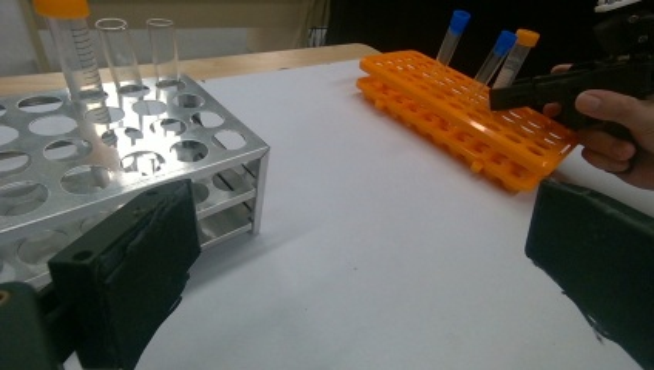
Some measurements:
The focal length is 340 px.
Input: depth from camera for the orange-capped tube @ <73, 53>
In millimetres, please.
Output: 168
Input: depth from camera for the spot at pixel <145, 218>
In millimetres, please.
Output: 69
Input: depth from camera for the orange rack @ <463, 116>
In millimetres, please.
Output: 344
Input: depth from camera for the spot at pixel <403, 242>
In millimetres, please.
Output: 259
